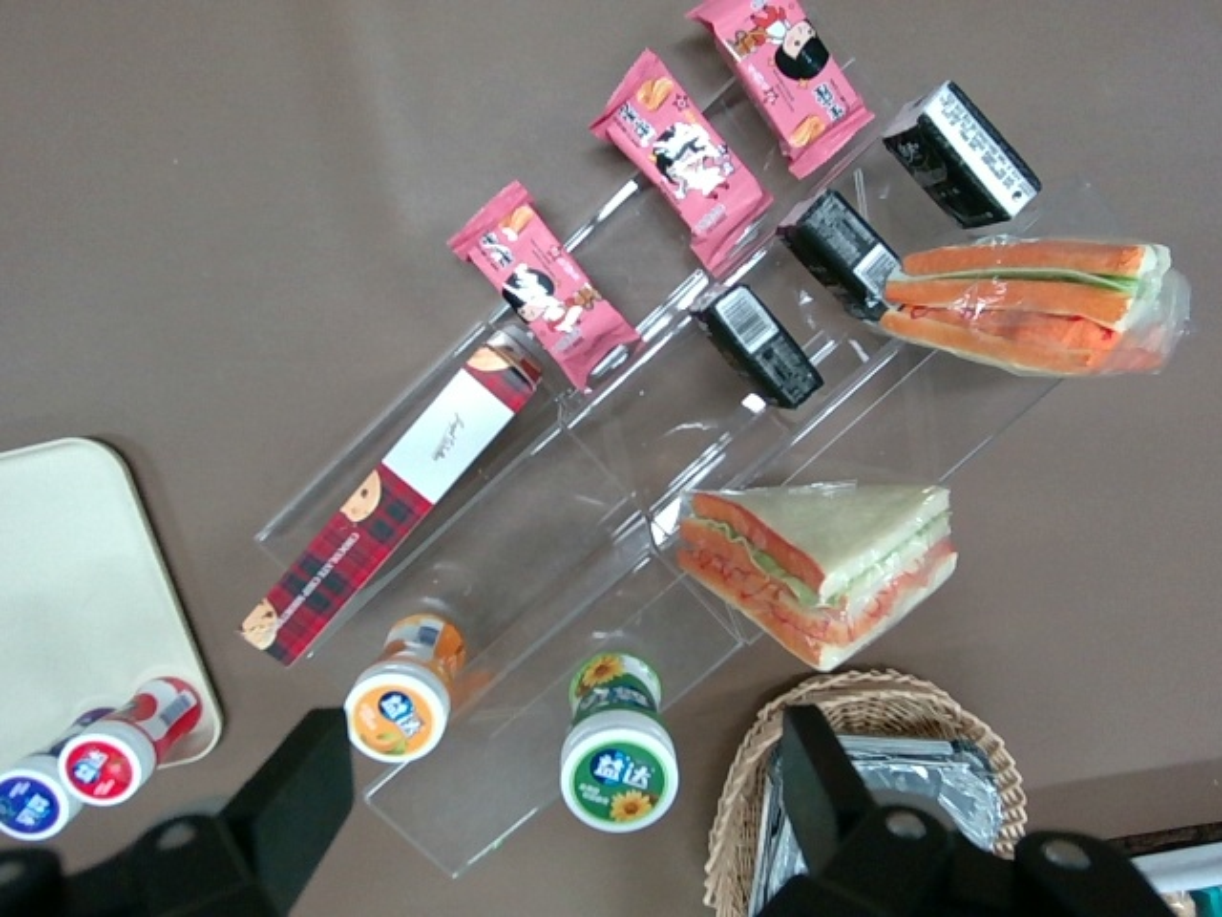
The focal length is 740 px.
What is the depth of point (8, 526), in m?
0.54
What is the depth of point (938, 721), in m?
0.56
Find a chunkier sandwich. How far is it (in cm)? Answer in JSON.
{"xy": [825, 564], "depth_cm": 29.7}
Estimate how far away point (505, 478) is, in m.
0.53
